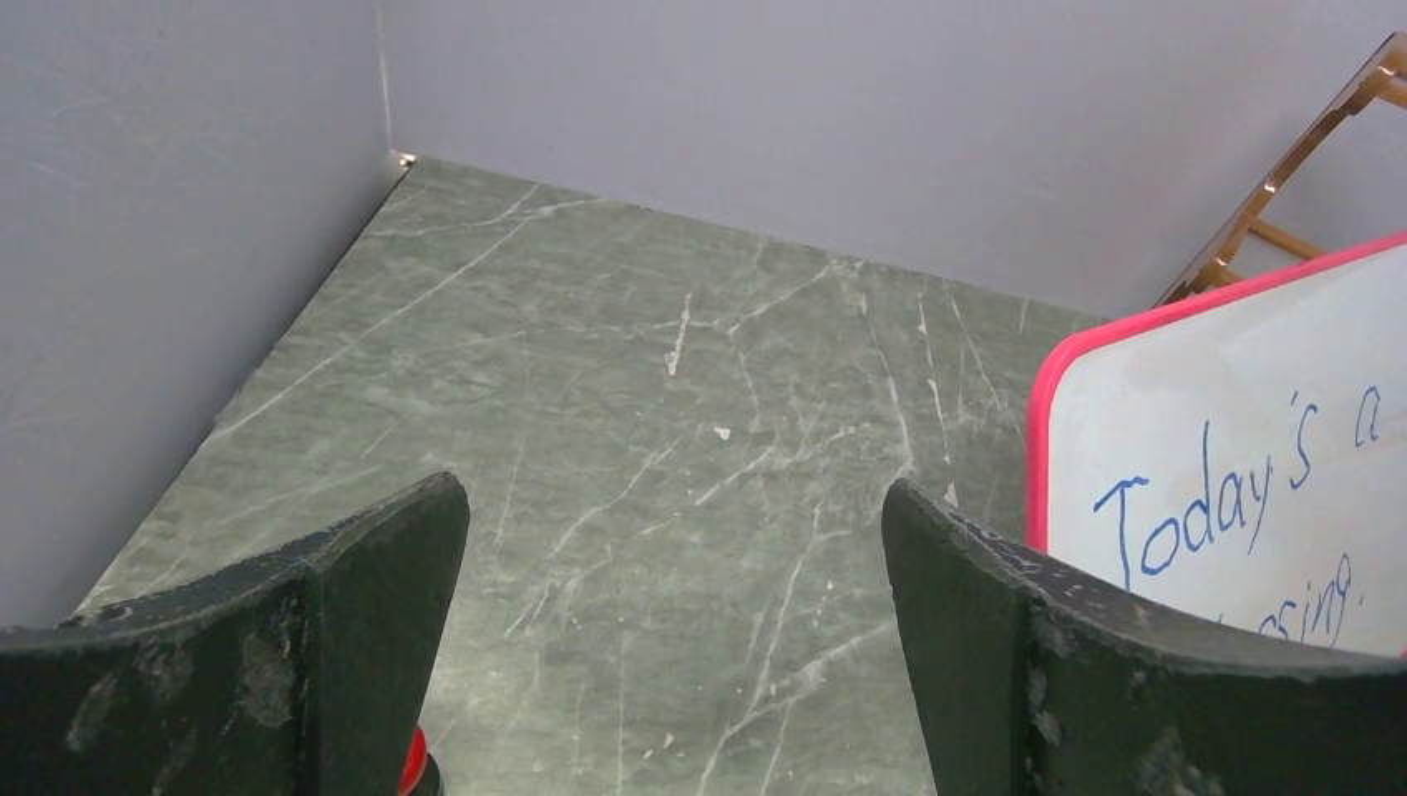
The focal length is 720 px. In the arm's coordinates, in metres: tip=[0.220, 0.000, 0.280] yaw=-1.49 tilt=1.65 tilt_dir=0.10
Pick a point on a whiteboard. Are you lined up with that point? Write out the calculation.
Whiteboard: pixel (1218, 418)
Going straight down, the gripper lands: below the picture
Offset right in the picture ≈ 0.237 m
Offset up in the picture ≈ 0.112 m
Picture right, in the arm's axes = (cos(yaw), sin(yaw)) = (cos(-1.49), sin(-1.49)) = (0.081, -0.997)
Picture up, in the arm's axes = (-sin(yaw), cos(yaw)) = (0.997, 0.081)
Move = offset right × picture right + offset up × picture up = 0.237 × (0.081, -0.997) + 0.112 × (0.997, 0.081) = (0.131, -0.227) m
New position = tip + move = (0.220, 0.000) + (0.131, -0.227) = (0.351, -0.227) m
Length of the move = √(0.131² + (-0.227)²) = 0.262 m
Lined up (within 0.02 m)? 0.262 ≥ 0.02, so no
